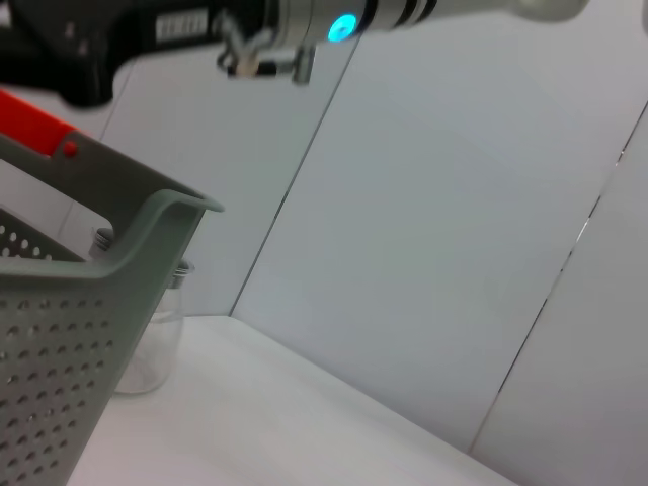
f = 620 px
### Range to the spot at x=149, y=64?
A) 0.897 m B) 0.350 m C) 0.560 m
C

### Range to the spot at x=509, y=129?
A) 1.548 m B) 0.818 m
B

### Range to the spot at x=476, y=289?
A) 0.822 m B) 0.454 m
A

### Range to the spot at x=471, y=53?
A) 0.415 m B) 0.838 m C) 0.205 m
B

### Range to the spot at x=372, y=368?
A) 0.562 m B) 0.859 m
B

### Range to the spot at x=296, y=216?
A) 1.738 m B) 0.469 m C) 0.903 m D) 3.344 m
C

